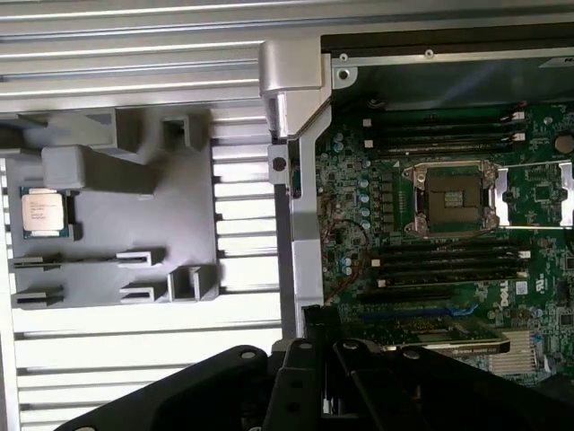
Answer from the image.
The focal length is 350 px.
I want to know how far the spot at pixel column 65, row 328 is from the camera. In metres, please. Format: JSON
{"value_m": 0.381}
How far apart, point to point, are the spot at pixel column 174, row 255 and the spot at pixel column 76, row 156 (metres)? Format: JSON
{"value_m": 0.162}
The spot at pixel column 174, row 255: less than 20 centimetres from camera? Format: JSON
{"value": false}
